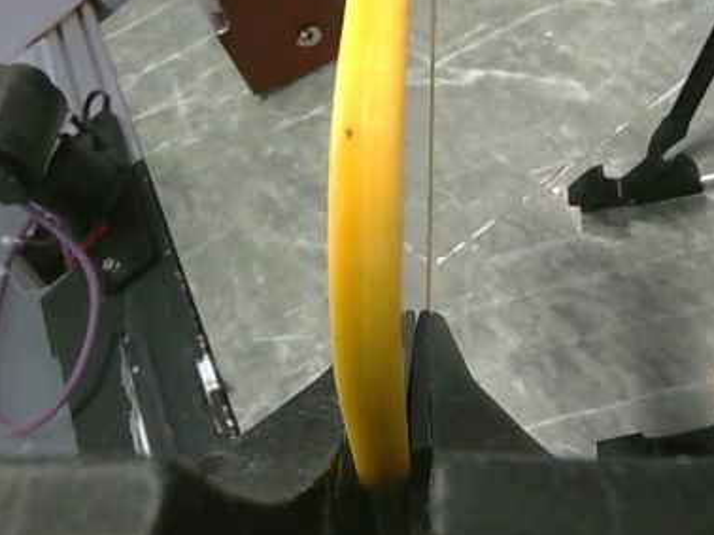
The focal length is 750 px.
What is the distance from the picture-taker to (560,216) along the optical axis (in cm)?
44.2

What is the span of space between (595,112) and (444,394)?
405 mm

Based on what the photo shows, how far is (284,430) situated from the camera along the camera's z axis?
8.9cm

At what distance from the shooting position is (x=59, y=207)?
0.61m

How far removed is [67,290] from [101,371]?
9.5cm

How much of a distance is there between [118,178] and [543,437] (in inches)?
16.63

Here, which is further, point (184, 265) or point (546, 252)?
point (184, 265)

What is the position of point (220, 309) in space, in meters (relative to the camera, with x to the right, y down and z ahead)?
(-0.097, 0.029, 0.549)

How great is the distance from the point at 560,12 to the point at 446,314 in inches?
9.21

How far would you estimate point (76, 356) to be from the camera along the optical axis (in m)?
0.60

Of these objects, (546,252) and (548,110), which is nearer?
(546,252)

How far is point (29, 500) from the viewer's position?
1.37 inches

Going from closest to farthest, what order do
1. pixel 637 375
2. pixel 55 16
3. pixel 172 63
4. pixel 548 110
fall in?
1. pixel 637 375
2. pixel 548 110
3. pixel 172 63
4. pixel 55 16

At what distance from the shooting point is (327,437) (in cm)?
8.6

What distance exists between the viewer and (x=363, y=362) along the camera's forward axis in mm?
73

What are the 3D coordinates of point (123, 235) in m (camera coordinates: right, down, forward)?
(-0.188, -0.027, 0.623)

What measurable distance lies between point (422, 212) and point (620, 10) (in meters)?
0.19

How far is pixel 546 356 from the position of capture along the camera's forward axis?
0.41 m

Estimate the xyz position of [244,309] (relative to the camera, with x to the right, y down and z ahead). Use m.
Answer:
(-0.078, 0.029, 0.538)

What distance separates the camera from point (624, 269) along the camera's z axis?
40.9 centimetres

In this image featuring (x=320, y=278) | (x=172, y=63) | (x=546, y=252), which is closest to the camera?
(x=546, y=252)

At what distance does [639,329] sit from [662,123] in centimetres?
11.9

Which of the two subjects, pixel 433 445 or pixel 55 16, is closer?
pixel 433 445
